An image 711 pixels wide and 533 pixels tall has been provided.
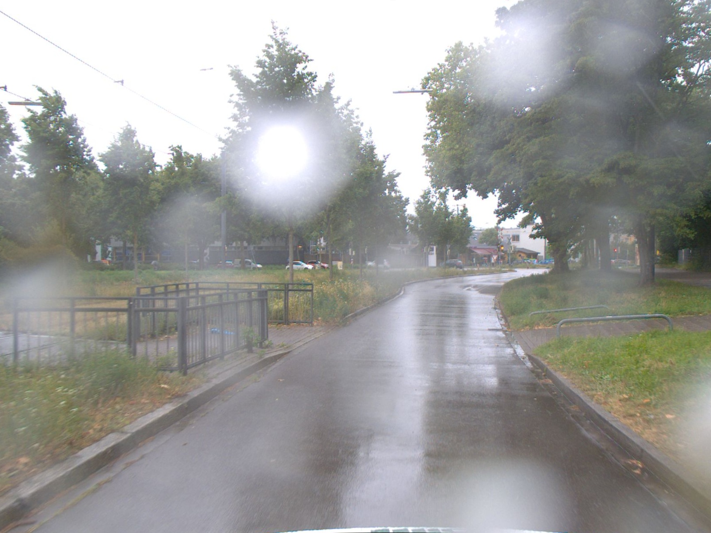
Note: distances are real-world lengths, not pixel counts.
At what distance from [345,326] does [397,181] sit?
1816 cm

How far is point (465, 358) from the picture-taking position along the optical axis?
11.4m

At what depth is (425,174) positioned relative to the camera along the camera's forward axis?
149ft

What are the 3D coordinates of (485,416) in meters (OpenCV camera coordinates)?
(1.32, 1.47, 7.29)

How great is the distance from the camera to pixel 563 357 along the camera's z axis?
403 inches

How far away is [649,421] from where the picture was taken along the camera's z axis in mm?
6613

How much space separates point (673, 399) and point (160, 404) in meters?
5.17

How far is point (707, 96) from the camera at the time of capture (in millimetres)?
24079

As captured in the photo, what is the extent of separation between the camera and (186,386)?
770cm

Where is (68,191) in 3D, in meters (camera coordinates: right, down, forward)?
(-10.85, -2.72, 27.70)

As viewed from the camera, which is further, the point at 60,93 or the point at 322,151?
the point at 60,93

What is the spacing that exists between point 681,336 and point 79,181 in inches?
920

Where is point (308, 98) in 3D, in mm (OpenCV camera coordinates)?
(-1314, -4489, 20218)

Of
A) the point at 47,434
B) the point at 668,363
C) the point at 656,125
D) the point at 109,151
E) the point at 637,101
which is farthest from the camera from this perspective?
the point at 109,151

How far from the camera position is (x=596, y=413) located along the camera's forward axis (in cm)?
722

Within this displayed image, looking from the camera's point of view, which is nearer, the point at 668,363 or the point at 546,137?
the point at 668,363

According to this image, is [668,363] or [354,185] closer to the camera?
[668,363]

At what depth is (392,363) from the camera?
35.8 ft

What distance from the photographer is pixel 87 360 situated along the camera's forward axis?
779 cm

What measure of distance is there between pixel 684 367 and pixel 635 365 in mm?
933

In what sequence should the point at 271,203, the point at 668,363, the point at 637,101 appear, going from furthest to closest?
1. the point at 637,101
2. the point at 271,203
3. the point at 668,363

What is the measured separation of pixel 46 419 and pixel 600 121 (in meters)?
25.7

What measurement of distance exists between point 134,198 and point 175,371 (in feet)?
81.1
